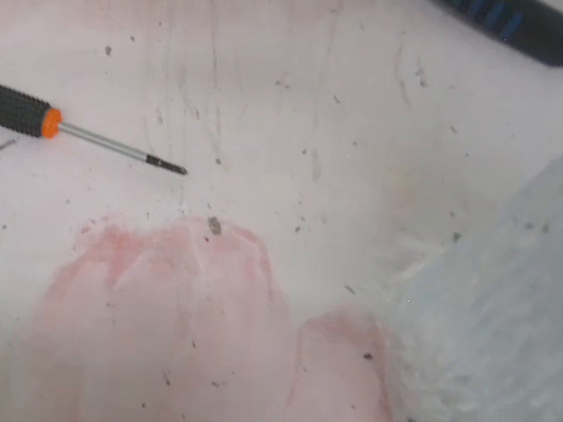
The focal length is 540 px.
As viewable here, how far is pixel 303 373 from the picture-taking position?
0.169 metres

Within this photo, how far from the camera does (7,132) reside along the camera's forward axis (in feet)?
0.600

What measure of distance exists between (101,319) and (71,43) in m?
0.114

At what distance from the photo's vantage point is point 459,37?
25.2cm

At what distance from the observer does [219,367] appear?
164mm

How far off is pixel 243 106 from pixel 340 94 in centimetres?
3.9

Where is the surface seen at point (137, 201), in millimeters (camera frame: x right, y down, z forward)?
(-49, -3, 182)

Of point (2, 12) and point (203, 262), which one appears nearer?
point (203, 262)

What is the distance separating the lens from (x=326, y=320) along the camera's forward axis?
0.179 meters

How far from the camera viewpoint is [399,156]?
21.5 centimetres

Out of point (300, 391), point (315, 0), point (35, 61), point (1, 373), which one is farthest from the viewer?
point (315, 0)

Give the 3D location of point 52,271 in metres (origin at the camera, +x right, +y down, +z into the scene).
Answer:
(-0.072, 0.018, 0.164)

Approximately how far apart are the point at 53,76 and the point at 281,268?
112 mm

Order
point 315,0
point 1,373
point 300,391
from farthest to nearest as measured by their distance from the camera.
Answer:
point 315,0
point 300,391
point 1,373

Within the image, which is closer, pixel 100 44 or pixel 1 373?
pixel 1 373

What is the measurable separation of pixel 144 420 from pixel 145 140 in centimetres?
9.0

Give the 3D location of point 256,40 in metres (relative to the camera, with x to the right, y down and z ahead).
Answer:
(-0.011, -0.067, 0.230)

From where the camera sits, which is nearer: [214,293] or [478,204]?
[214,293]

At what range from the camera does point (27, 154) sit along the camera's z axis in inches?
7.11

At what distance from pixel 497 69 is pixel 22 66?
0.191m

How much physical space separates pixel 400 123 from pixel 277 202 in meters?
0.060

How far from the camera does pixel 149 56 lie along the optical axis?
0.704 ft

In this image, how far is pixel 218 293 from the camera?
0.569 ft
